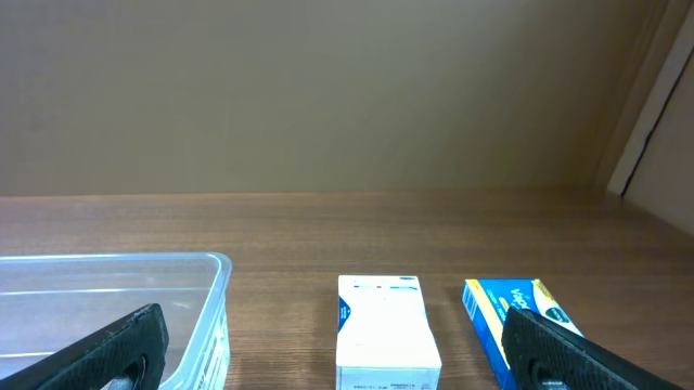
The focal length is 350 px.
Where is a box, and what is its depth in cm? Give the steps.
Position in the image: (386, 359)
Opposite edges: (338, 332), (431, 332)
Size in the image = 431 - 338 = 93 px
True size ≈ 7.6 cm
Distance = focal length · true size / size in the image = 350 · 7.6 / 93 = 28.6 cm
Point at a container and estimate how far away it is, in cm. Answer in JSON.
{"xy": [71, 293], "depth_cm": 29.0}
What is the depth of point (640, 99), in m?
0.609
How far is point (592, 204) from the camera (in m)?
0.606
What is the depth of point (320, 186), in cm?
63.9
